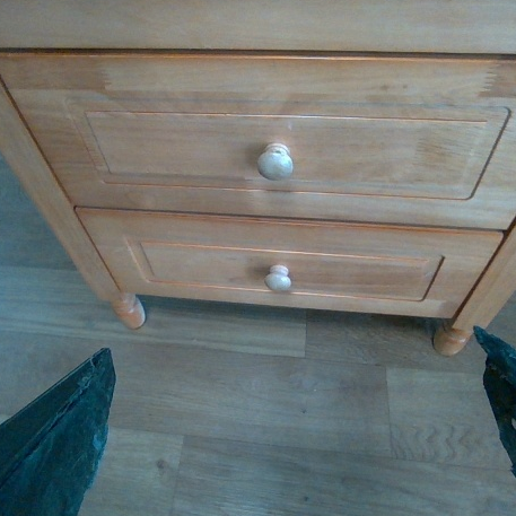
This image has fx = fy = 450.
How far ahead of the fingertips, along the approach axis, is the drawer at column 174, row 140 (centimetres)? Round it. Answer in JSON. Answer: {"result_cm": 25}
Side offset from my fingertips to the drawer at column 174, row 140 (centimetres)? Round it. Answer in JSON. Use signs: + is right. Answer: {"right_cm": -7}
